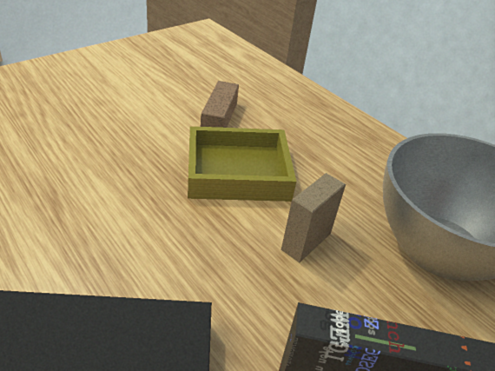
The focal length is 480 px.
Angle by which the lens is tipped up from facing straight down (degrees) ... 49 degrees
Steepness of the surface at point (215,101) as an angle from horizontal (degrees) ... 0 degrees
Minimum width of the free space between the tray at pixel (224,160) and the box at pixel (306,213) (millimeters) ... 29 mm
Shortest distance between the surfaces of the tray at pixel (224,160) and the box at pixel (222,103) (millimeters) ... 14 mm
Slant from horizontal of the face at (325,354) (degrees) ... 90 degrees
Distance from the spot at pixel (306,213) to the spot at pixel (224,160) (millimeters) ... 131 mm
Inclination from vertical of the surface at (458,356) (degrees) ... 90 degrees
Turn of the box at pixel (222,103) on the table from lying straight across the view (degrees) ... 79 degrees
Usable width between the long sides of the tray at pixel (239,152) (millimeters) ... 64 mm
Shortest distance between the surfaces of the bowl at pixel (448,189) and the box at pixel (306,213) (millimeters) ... 29 mm
